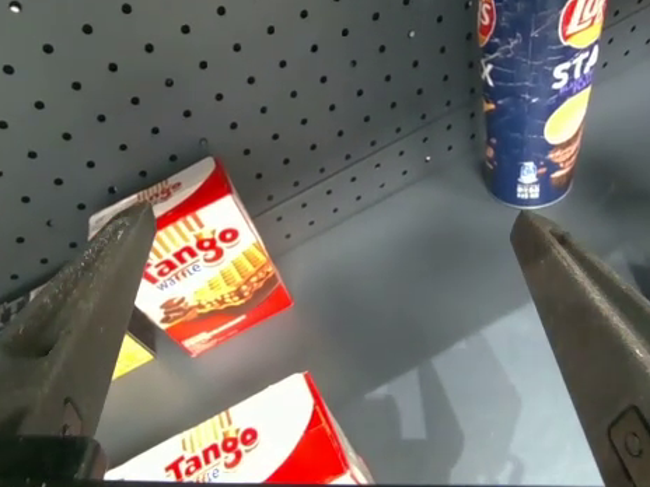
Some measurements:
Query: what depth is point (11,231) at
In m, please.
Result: Approximately 0.306 meters
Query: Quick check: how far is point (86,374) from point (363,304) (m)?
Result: Approximately 0.301 meters
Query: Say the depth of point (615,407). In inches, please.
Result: Approximately 3.3 inches
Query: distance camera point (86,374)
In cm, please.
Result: Approximately 8.2 centimeters
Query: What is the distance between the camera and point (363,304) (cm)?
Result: Approximately 37.3 centimeters
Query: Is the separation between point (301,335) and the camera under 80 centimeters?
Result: Yes
